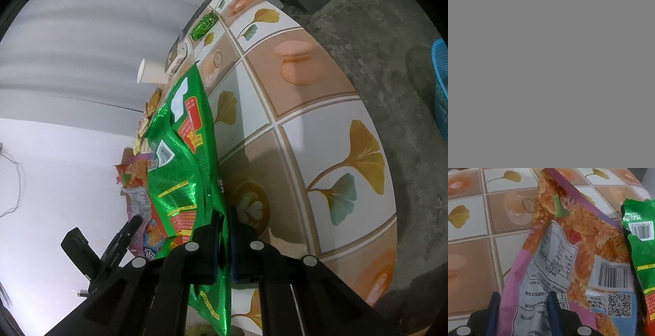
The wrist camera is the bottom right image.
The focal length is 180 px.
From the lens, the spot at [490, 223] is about 237 mm away.
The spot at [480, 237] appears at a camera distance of 219 mm.
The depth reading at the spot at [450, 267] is 184 mm.
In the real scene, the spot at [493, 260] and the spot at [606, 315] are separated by 134 mm, point to point.
